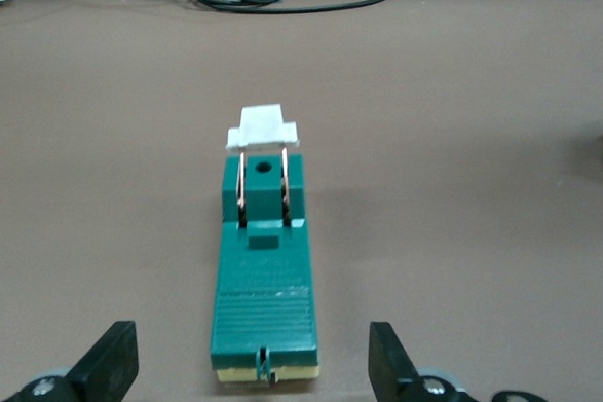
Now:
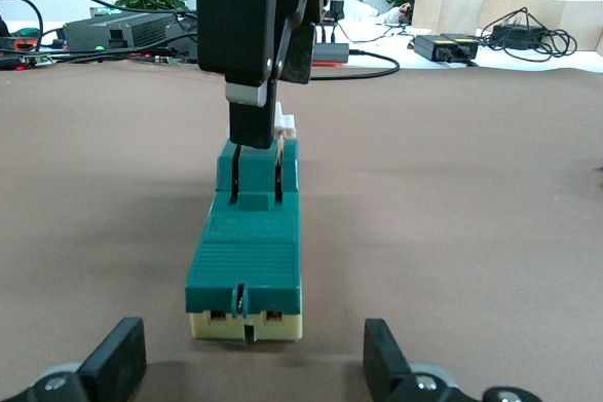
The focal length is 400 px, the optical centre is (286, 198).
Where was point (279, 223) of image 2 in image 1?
[291, 263]
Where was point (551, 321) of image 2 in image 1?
[545, 341]
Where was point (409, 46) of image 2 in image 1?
out of view
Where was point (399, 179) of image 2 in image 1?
[402, 162]
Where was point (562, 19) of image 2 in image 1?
out of view
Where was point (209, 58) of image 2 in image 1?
moved
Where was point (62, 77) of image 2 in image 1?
[23, 21]
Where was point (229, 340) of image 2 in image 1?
[253, 383]
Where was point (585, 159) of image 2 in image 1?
[592, 123]
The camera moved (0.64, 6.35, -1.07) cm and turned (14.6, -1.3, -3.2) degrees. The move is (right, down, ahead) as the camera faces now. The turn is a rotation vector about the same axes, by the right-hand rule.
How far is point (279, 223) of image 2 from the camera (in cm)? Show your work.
Same point in image 1: (291, 263)
Lens distortion: small
Corrected for the turn = (291, 263) rotated by (-14.6, 1.3, 3.2) degrees = (294, 375)
Disparity in y = 375 − 223 = 152 px
Pixels from centre = 375 − 198 = 177 px
Depth = (focal length × move down − pixels from centre × move ahead) / disparity = (400 × 6.35 − 177 × (-1.07)) / 152 = (2540 − (-189.39)) / 152 = 2729.39 / 152 = 18.0 cm
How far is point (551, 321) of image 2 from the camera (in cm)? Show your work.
Same point in image 1: (545, 341)
Lens distortion: small
Corrected for the turn = (545, 341) rotated by (-14.6, 1.3, 3.2) degrees = (585, 492)
Disparity in y = 492 − 321 = 171 px
Pixels from centre = 492 − 198 = 294 px
Depth = (focal length × move down − pixels from centre × move ahead) / disparity = (400 × 6.35 − 294 × (-1.07)) / 171 = (2540 − (-314.58)) / 171 = 2854.58 / 171 = 16.7 cm
